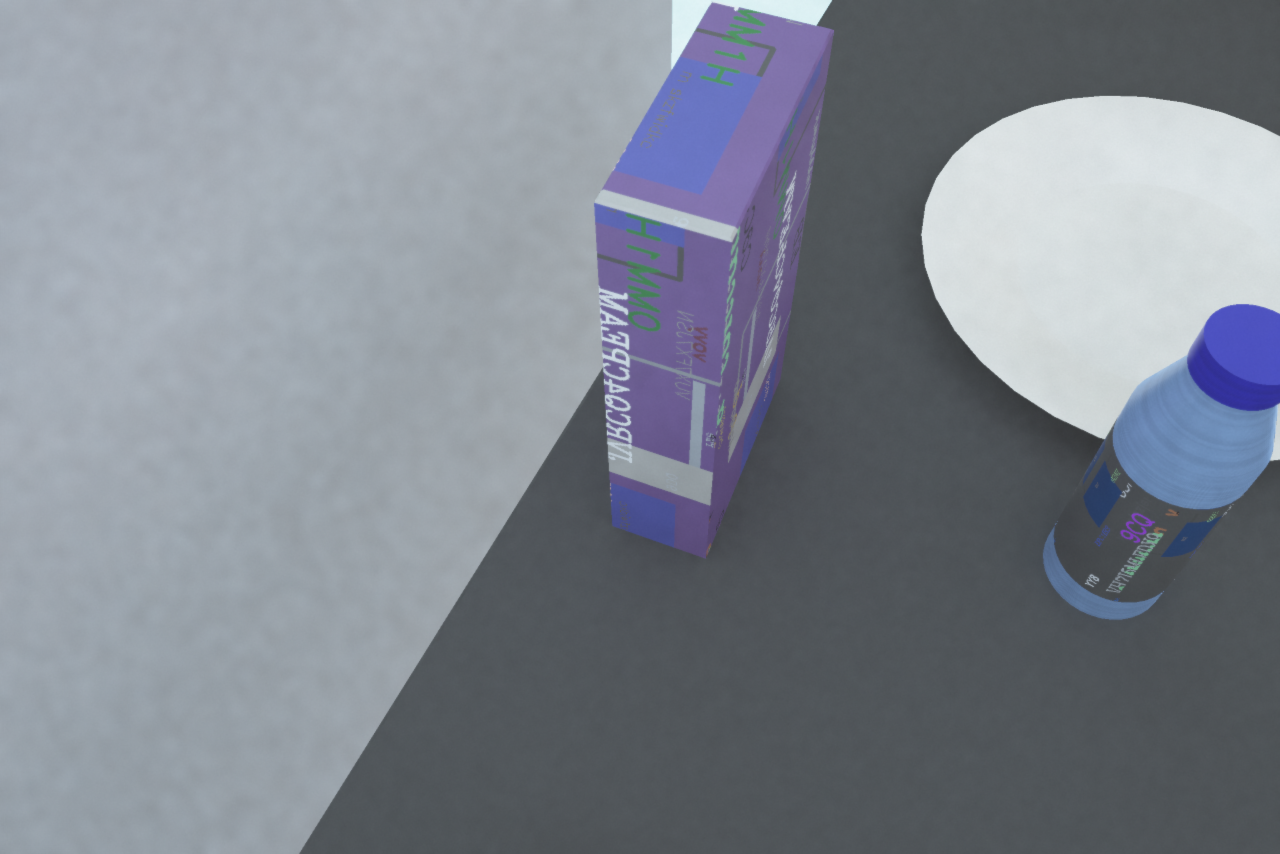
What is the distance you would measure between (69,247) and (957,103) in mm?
435

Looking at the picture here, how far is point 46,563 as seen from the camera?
57.5cm

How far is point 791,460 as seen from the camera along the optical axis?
487 millimetres

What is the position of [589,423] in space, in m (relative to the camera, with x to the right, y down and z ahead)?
(-0.021, -0.001, 0.498)

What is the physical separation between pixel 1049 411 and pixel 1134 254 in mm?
117

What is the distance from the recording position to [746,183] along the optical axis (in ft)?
1.057

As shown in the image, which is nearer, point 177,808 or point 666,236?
point 666,236

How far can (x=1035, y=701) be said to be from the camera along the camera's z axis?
42.8 cm

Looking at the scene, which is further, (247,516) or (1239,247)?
(247,516)

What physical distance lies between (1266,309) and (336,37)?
0.486m

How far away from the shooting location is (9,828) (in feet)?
2.049

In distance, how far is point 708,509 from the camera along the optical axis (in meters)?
0.429

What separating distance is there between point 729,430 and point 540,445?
79.0cm

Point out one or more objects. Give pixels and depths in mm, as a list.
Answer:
- bottle (1170, 467): 366 mm
- box (705, 267): 323 mm

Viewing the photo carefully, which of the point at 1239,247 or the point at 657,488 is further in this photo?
the point at 1239,247

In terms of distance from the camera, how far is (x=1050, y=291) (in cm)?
53.2

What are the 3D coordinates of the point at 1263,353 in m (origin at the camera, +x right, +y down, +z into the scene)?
(0.181, -0.021, 0.340)

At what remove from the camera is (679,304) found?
341 mm
